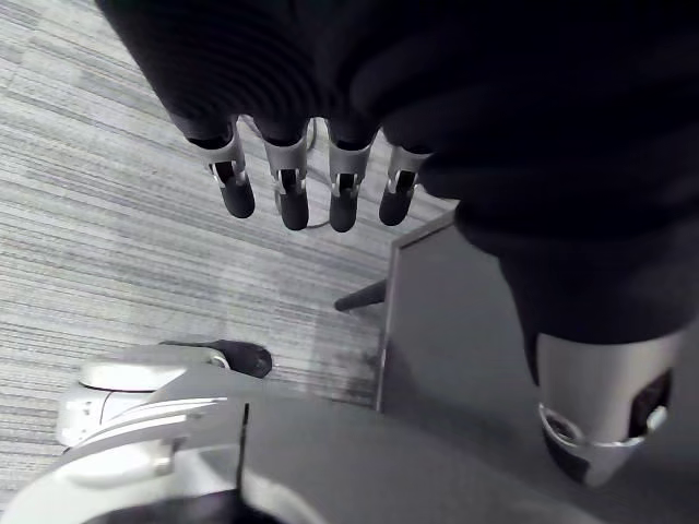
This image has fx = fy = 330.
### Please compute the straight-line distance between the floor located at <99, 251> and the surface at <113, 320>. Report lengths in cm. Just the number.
11.1

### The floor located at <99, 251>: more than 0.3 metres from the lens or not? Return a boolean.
True

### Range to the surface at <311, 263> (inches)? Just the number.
26.3

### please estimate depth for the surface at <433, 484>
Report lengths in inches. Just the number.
3.7

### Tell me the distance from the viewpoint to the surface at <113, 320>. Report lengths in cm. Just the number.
50.5

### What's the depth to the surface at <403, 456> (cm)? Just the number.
10.4

